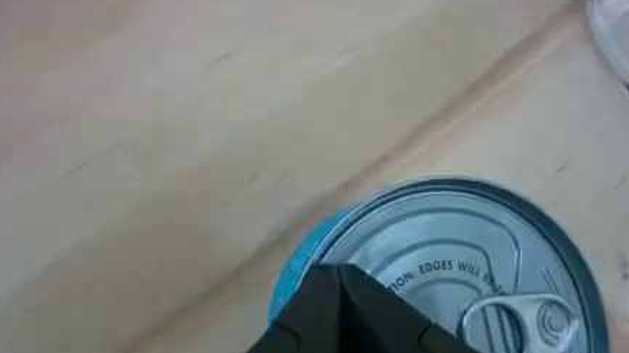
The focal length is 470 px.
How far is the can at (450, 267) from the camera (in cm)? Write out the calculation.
True size ≈ 8.7 cm
Endpoints: (309, 234), (601, 303)
Size in the image = √((601 - 309)² + (303 - 234)²) = 300 px
Depth = focal length · true size / size in the image = 470 · 8.7 / 300 = 13.6 cm
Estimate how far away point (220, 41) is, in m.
0.140
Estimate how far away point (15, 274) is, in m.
0.123
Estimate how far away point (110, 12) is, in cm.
13.4
